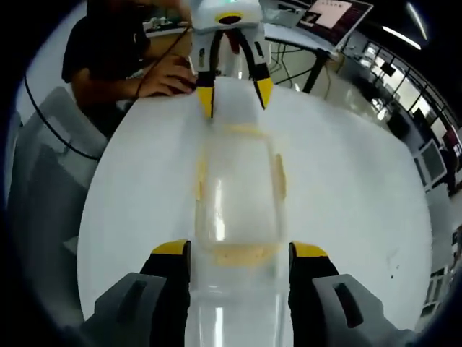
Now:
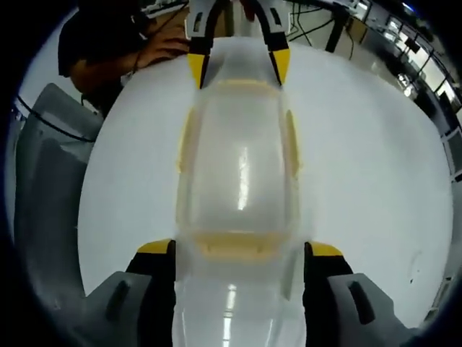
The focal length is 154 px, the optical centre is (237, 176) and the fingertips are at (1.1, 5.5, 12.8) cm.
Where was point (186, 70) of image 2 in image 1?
[187, 108]
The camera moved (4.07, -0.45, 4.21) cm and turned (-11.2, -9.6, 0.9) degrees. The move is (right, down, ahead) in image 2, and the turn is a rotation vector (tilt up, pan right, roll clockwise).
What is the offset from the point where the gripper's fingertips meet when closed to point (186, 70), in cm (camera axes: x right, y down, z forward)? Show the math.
Same point in image 1: (187, 108)
Lens distortion: too large to triangulate
Depth ~ 20.0 cm
Right of the camera ~ -8.4 cm
Down from the camera ~ -17.5 cm
Offset = (right, down, depth) - fingertips = (-8.4, -17.5, 20.0) - (1.1, 5.5, 12.8) = (-9.5, -23.0, 7.2) cm
If I closed now, would that point be between the fingertips? no
